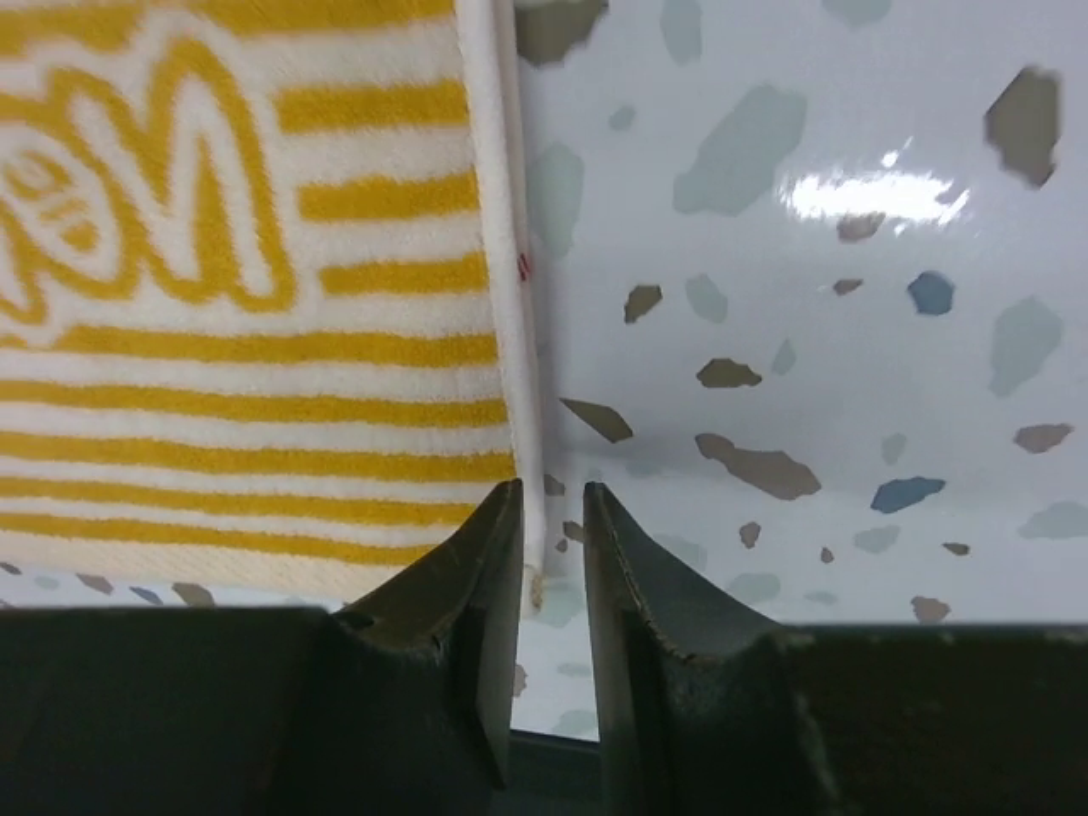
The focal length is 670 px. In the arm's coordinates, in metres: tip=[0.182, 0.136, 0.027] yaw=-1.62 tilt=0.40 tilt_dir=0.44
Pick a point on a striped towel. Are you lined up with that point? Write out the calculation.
Striped towel: pixel (266, 369)
Going straight down, the gripper lands at: (567, 452)
Offset right in the picture ≈ -0.070 m
Offset up in the picture ≈ 0.021 m
Picture right, in the arm's axes = (cos(yaw), sin(yaw)) = (cos(-1.62), sin(-1.62)) = (-0.049, -0.999)
Picture up, in the arm's axes = (-sin(yaw), cos(yaw)) = (0.999, -0.049)
Move = offset right * picture right + offset up * picture up = -0.070 * (-0.049, -0.999) + 0.021 * (0.999, -0.049) = (0.024, 0.069) m
New position = tip + move = (0.182, 0.136) + (0.024, 0.069) = (0.206, 0.205) m
Length of the move = sqrt(0.024^2 + 0.069^2) = 0.073 m
Lined up (within 0.02 m)? 0.073 >= 0.02, so no
